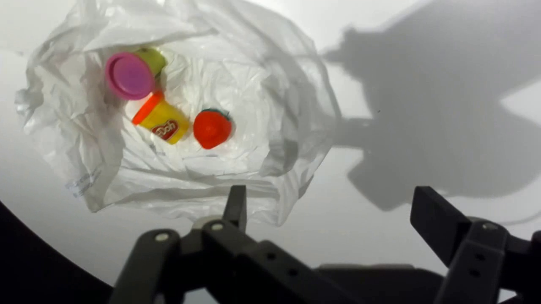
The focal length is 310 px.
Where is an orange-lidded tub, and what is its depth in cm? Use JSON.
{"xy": [162, 120], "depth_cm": 37.1}
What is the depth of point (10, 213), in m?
0.562
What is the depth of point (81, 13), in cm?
29.4
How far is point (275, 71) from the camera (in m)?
0.312
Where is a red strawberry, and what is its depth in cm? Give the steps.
Pixel: (212, 129)
Endpoints: (196, 139), (227, 116)
Span in pixels = sqrt((227 - 196)**2 + (139 - 116)**2) = 39 px
Physical span ~ 4.6 cm
Distance from the camera = focal length * physical span / span in pixels = 310 * 4.6 / 39 = 36.6 cm
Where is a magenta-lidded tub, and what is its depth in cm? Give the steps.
Pixel: (132, 75)
Endpoints: (106, 80), (161, 70)
Span in pixels = sqrt((161 - 106)**2 + (80 - 70)**2) = 56 px
Physical span ~ 5.8 cm
Distance from the camera = focal length * physical span / span in pixels = 310 * 5.8 / 56 = 32.1 cm
